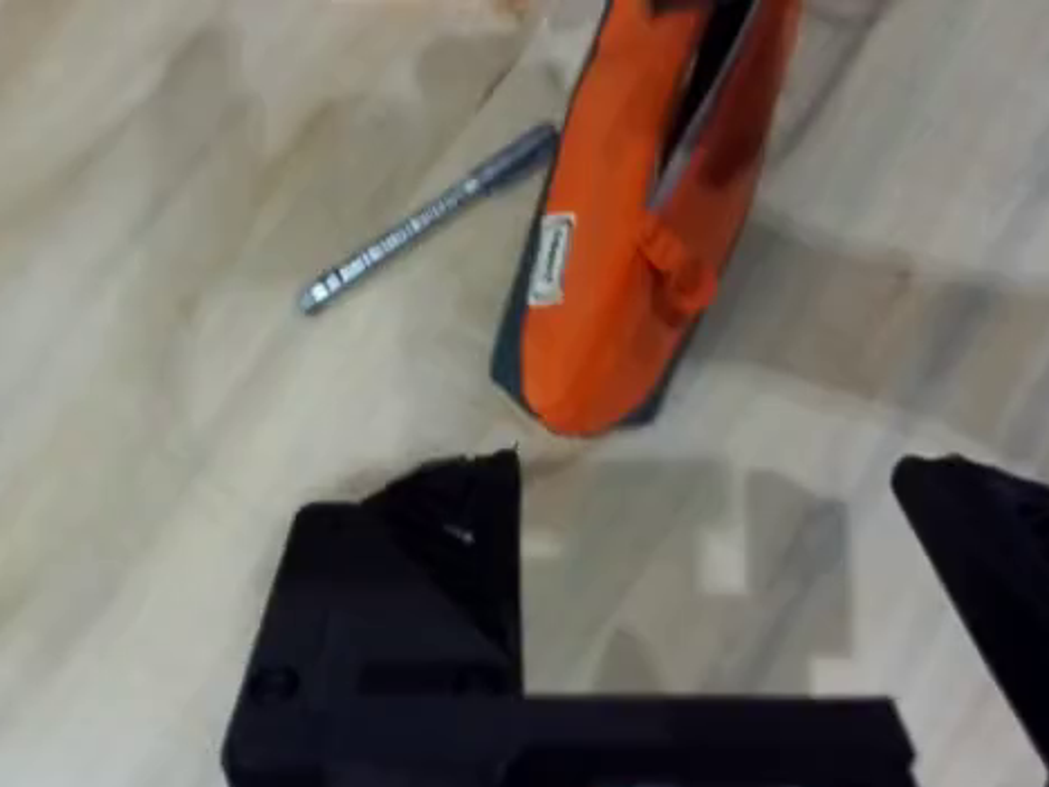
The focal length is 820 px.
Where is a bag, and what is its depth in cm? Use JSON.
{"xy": [653, 225], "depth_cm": 27.7}
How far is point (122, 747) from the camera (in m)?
0.338
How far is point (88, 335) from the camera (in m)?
0.368
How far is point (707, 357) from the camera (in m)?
0.367
